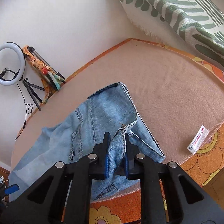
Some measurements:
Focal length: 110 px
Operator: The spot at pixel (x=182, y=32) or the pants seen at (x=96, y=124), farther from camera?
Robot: spot at pixel (x=182, y=32)
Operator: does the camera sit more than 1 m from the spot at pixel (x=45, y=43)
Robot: no
